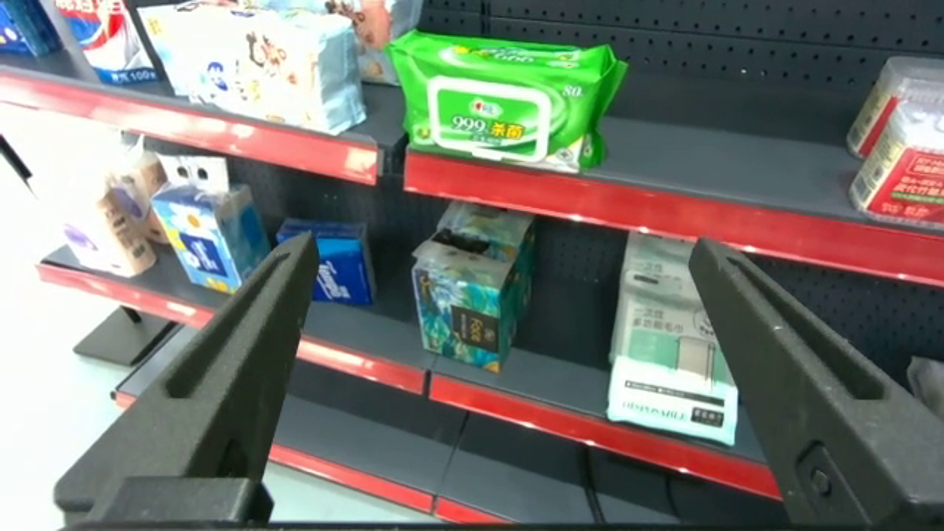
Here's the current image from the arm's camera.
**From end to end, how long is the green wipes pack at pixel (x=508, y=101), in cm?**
18.5 cm

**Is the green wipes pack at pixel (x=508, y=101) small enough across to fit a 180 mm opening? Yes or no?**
Yes

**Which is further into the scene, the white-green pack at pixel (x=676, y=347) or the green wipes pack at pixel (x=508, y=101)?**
The white-green pack

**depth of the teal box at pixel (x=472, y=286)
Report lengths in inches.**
25.4 in

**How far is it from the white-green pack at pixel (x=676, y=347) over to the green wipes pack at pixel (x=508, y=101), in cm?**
46.2 cm

